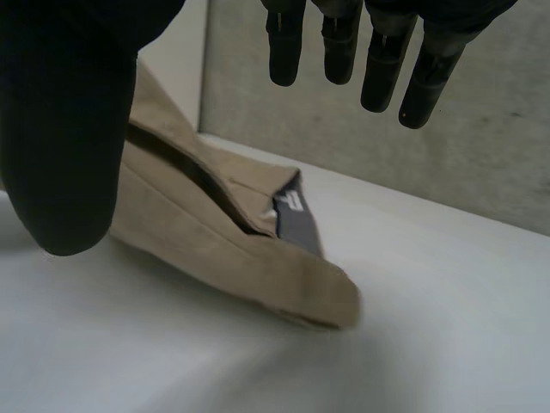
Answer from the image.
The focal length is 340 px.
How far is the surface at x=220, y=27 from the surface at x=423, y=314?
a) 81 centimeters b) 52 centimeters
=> a
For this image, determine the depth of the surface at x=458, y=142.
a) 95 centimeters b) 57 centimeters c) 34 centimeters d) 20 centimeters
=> b
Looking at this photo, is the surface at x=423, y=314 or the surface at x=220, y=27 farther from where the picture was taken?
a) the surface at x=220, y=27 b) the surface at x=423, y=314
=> a
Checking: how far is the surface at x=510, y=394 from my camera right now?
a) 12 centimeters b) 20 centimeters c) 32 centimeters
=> b
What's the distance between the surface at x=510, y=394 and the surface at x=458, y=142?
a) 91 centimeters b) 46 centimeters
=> b
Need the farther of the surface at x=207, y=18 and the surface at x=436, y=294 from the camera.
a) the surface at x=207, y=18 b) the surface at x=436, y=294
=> a
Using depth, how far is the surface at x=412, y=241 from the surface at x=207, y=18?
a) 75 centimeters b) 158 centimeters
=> a
